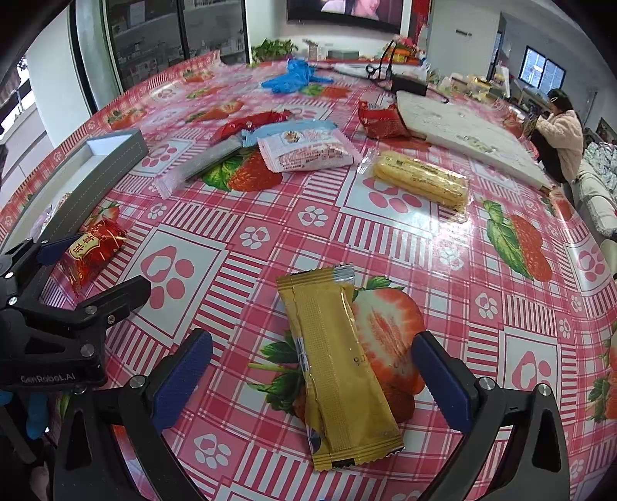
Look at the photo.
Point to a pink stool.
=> I don't see any pink stool in this image.
From this vantage point, how far off is the yellow cake bar @ (422, 179)? No need to be exact.
=> 16 centimetres
Where in the image do you see the white board, and how far from the camera (in centimetres)?
=> (462, 130), 24 centimetres
Work out how far the gold snack bar @ (335, 362) is from the camera's viewpoint. No need to be exact.
=> 9 centimetres
Of the white-pink packet and pixel (164, 345), which lies nearer to the camera?
=> Pixel (164, 345)
